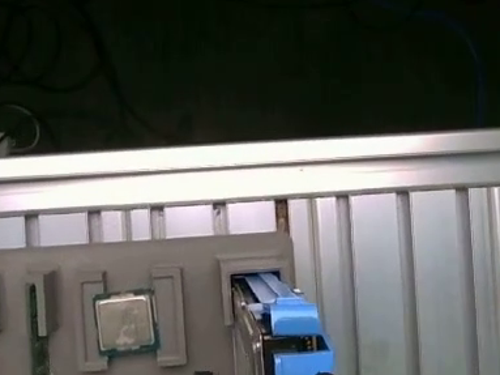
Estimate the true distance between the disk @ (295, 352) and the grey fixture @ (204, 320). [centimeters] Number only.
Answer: 15.4
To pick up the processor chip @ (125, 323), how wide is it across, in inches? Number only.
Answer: 1.4
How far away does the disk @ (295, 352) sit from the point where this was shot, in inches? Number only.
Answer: 6.7
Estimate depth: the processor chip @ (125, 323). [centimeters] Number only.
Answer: 30.6
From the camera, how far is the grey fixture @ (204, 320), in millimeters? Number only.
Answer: 318
